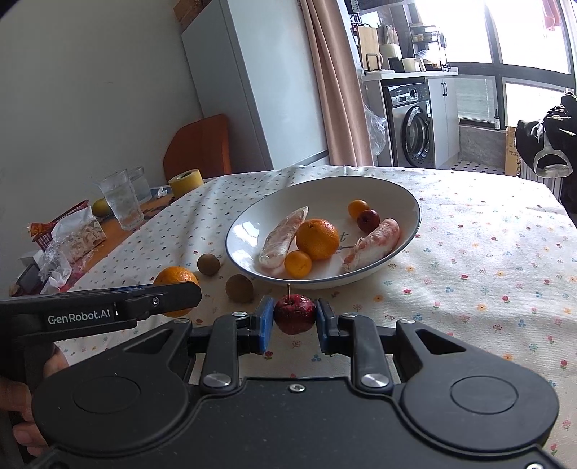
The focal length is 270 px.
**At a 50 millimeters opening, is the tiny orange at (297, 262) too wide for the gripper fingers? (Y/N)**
N.

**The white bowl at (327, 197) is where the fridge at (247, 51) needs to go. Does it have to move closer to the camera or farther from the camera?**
closer

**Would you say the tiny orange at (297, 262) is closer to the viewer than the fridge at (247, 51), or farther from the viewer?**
closer

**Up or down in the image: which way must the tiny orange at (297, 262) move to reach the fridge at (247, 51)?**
up

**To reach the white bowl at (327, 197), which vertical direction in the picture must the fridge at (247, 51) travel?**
down

